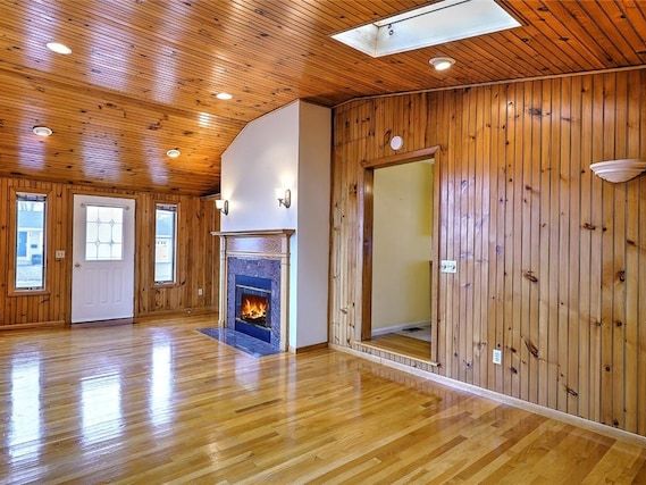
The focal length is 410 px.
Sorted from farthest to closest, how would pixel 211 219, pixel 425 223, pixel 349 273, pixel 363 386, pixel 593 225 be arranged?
pixel 211 219
pixel 425 223
pixel 349 273
pixel 363 386
pixel 593 225

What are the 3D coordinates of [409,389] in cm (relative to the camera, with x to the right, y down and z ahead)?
(76, 130, 367)

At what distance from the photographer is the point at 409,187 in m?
5.77

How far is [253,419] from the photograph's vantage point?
291 centimetres

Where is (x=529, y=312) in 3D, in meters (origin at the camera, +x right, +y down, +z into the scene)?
(1.63, 0.56, 3.30)

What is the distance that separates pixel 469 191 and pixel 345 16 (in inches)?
73.8

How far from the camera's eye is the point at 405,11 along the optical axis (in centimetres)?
254

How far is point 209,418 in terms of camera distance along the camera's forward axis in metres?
2.91

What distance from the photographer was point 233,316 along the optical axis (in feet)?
19.2

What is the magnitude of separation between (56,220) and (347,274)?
4.57 meters

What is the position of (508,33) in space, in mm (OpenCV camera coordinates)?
(1159, -1311, 2611)

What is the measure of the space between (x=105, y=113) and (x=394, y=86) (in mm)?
3246

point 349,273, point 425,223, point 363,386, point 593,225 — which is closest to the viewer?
point 593,225

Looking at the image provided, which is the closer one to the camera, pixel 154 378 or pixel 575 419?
pixel 575 419

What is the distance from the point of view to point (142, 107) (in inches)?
182

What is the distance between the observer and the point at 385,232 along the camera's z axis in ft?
17.8

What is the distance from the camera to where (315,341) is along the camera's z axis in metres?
4.89

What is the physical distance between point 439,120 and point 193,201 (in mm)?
4987

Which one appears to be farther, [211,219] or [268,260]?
[211,219]

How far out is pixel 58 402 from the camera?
122 inches

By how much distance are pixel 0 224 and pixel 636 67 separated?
731 cm

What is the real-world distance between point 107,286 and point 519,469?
6.22m

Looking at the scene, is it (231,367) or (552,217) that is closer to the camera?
(552,217)
